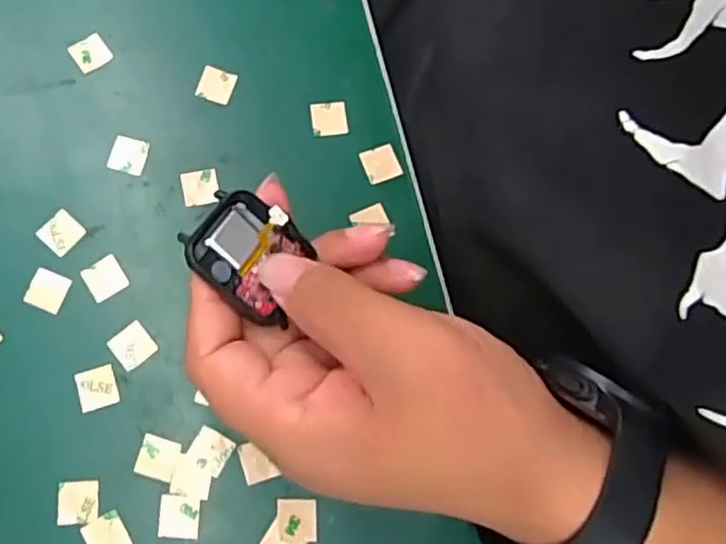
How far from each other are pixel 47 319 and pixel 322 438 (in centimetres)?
13.1

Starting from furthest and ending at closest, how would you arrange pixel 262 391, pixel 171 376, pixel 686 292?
1. pixel 171 376
2. pixel 686 292
3. pixel 262 391

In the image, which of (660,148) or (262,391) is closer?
(262,391)

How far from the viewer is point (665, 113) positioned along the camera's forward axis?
9.40 inches

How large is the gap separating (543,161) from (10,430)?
23.0 cm

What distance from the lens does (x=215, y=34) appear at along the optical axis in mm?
302

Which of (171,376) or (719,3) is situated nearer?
(719,3)

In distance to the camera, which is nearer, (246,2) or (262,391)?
(262,391)

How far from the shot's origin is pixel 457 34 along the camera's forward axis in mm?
288

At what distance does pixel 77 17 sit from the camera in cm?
28.6

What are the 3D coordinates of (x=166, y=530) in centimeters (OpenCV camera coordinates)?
(-7.7, 10.0, 25.7)

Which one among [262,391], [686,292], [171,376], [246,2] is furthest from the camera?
[246,2]

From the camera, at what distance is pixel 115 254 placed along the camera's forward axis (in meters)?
0.272

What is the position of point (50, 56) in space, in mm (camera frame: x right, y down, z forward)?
(-141, -97, 280)

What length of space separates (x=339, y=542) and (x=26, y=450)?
0.128 m

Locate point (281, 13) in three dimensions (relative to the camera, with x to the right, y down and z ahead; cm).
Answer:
(-3.9, -12.2, 31.0)

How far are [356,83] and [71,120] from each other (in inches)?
5.11

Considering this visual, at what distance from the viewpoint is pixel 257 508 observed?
26.6 cm

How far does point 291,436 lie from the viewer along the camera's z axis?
0.211m

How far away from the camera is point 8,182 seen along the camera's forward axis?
267 mm

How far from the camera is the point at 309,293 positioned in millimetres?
219

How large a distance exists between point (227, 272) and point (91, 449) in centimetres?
9.8

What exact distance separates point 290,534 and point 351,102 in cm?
18.4
